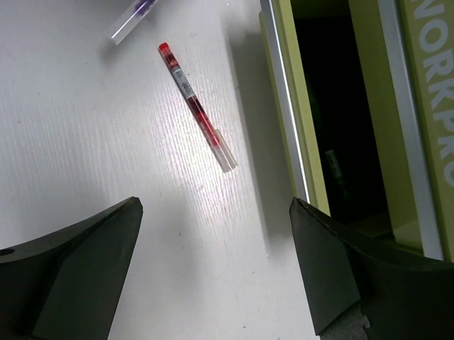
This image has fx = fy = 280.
| the red pen @ x=225, y=159 distance from fingertips | 14.2 cm. |
| approach-axis distance from fingertips to the white label @ x=179, y=76 | 16.4 cm. |
| the white label @ x=179, y=76 offset left or right of the jaws | Left: 4.2 cm. |
